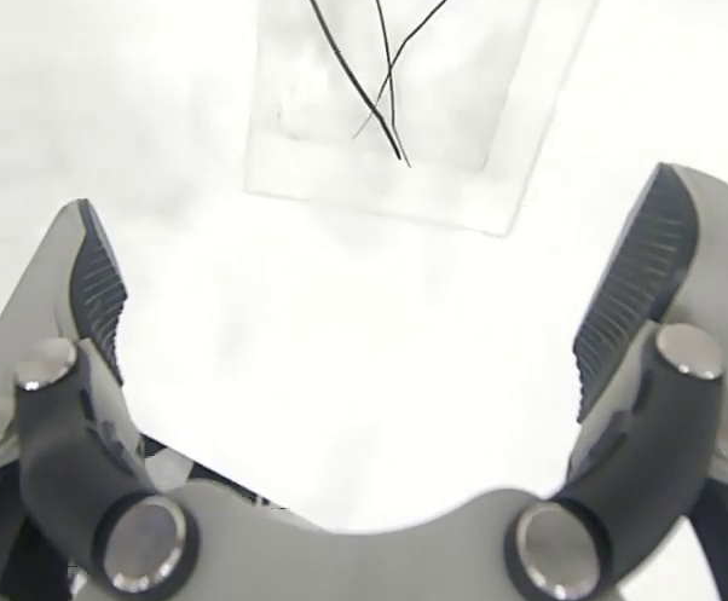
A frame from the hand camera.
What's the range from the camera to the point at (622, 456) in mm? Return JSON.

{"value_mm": 73}

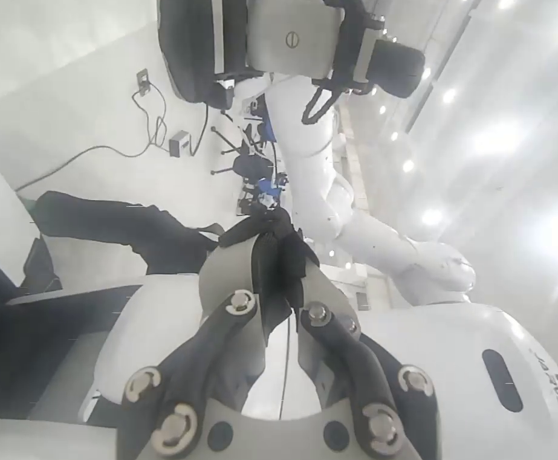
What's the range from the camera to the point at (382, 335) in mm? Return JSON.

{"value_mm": 362}

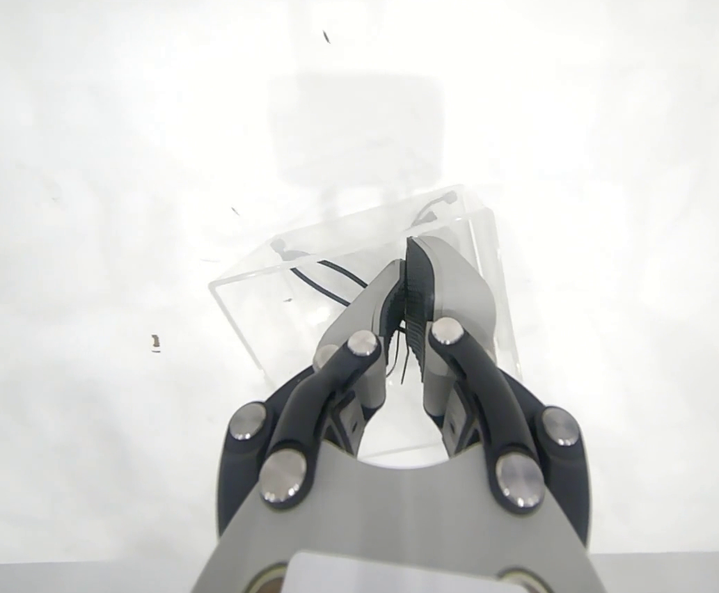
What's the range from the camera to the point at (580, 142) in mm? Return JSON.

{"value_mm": 102}

